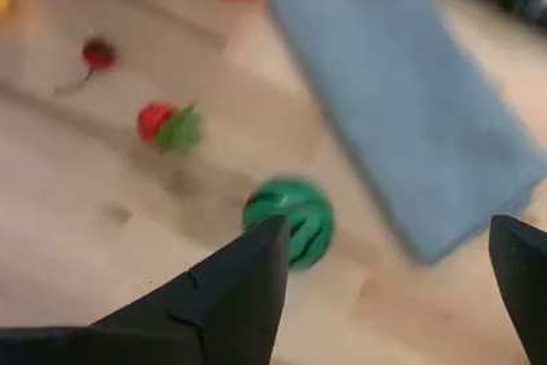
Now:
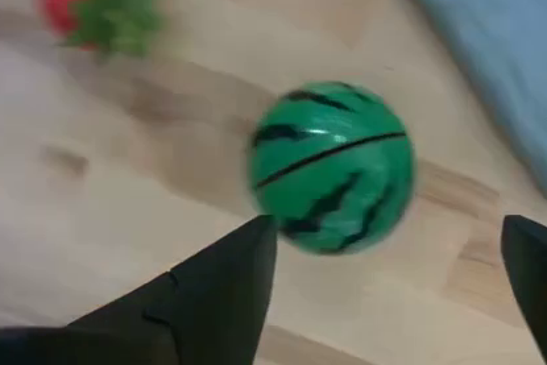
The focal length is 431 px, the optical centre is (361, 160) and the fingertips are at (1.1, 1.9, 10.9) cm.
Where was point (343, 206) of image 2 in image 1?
[293, 239]
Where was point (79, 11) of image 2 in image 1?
[162, 127]
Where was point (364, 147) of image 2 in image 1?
[309, 206]
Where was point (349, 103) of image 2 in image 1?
[303, 186]
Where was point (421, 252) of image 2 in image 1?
[335, 287]
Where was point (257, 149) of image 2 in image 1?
[253, 207]
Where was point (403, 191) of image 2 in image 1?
[327, 235]
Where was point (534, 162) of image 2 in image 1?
[401, 231]
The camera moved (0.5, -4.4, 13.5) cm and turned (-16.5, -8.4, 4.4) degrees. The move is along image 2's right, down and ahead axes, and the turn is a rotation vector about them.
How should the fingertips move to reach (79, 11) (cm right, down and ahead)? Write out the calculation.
Match in image 1: (162, 127)
Lens distortion: small
Without the rotation = (162, 127) rotated by (16.5, 8.4, -4.4) degrees = (219, 15)
Parallax in x = 219 − 79 = 140 px
Pixels from centre = 219 − 361 = -142 px
Depth = (focal length × move right − pixels from centre × move ahead) / parallax = (431 × 0.5 − (-142) × 13.5) / 140 = (215.5 − (-1917)) / 140 = 2132.5 / 140 = 15.2 cm
Right of the camera = (x − centre x) × depth / focal length = (79 − 361) × 15.2 / 431 = -9.9 cm
Down from the camera = (y − centre y) × depth / focal length = (11 − 160) × 15.2 / 431 = -5.3 cm
Offset = (right, down, depth) − fingertips = (-9.9, -5.3, 15.2) − (1.1, 1.9, 10.9) = (-11.0, -7.2, 4.3) cm
Between the fingers? no
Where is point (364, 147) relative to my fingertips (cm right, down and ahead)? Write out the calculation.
Match in image 1: (309, 206)
Lens distortion: small
Without the rotation = (309, 206) rotated by (16.5, 8.4, -4.4) degrees = (371, 82)
Parallax in y = 82 − 147 = -65 px
Pixels from centre = 82 − 160 = -78 px
Depth = (focal length × move down − pixels from centre × move ahead) / parallax = (431 × (-4.4) − (-78) × 13.5) / (-65) = (-1896.4 − (-1053)) / (-65) = -843.4 / (-65) = 13.0 cm
Right of the camera = (x − centre x) × depth / focal length = (364 − 361) × 13.0 / 431 = 0.1 cm
Down from the camera = (y − centre y) × depth / focal length = (147 − 160) × 13.0 / 431 = -0.4 cm
Offset = (right, down, depth) − fingertips = (0.1, -0.4, 13.0) − (1.1, 1.9, 10.9) = (-1.0, -2.3, 2.1) cm
Between the fingers? no
